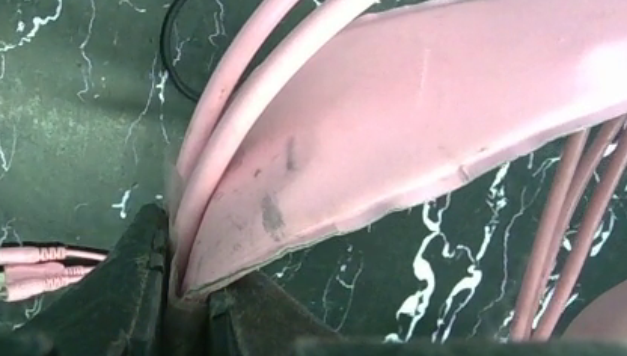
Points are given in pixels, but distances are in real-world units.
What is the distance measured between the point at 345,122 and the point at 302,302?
323mm

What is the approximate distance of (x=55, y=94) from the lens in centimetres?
29.3

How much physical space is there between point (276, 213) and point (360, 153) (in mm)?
16

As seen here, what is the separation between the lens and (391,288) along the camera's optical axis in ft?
1.48

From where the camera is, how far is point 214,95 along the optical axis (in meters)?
0.12

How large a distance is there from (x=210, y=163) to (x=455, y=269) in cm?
38.7

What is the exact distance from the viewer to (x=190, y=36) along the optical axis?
0.32 meters

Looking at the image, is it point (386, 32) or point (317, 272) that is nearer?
point (386, 32)

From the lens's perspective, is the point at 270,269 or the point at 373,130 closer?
the point at 373,130

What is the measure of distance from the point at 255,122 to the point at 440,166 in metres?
0.03

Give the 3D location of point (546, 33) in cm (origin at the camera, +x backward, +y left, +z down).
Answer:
(-11.2, -3.7, -2.3)

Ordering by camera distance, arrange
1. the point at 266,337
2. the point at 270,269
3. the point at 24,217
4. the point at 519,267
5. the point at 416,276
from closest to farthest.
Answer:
the point at 266,337 → the point at 24,217 → the point at 270,269 → the point at 416,276 → the point at 519,267

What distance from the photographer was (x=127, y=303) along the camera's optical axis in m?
0.09

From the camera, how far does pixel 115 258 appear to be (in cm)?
10.8

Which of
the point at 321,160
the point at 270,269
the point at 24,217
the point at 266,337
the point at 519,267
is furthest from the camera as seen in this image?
the point at 519,267

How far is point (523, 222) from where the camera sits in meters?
0.49

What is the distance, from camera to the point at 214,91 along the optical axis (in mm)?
116

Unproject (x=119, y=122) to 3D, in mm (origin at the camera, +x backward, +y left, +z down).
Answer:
(-314, 97, -27)

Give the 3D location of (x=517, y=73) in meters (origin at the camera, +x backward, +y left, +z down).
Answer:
(-0.109, -0.031, -0.017)

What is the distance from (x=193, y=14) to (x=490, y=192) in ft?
0.80

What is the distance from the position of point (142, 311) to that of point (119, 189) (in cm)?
25.4

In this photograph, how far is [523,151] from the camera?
105 millimetres
